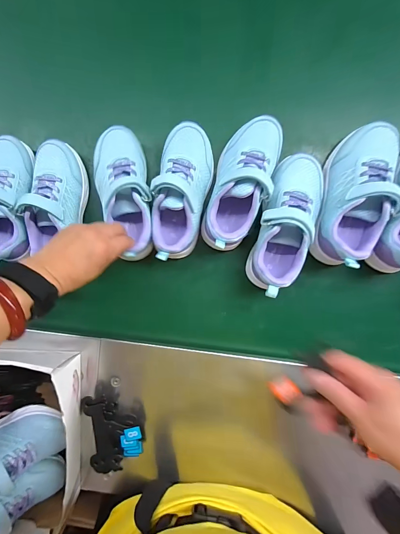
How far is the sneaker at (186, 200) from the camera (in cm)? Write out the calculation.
Edge pixels: (196, 123), (161, 260)
Real size across the line of sight ≈ 19.9 cm
Size in pixels = √((196 − 161)² + (260 − 123)²) = 141 px
Focal length ≈ 280 px
Depth = focal length × real size ÷ size in pixels = 280 × 19.9 ÷ 141 = 39.5 cm
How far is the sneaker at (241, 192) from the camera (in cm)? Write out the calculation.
Edge pixels: (262, 115), (224, 251)
Real size across the line of sight ≈ 19.3 cm
Size in pixels = √((262 − 224)² + (251 − 115)²) = 141 px
Depth = focal length × real size ÷ size in pixels = 280 × 19.3 ÷ 141 = 38.3 cm
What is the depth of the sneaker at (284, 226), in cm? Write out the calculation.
Edge pixels: (309, 155), (265, 295)
Real size across the line of sight ≈ 20.0 cm
Size in pixels = √((309 − 265)² + (295 − 155)²) = 147 px
Depth = focal length × real size ÷ size in pixels = 280 × 20.0 ÷ 147 = 38.1 cm
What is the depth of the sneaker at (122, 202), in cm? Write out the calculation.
Edge pixels: (113, 126), (133, 261)
Real size across the line of sight ≈ 19.2 cm
Size in pixels = √((133 − 113)² + (261 − 126)²) = 136 px
Depth = focal length × real size ÷ size in pixels = 280 × 19.2 ÷ 136 = 39.5 cm
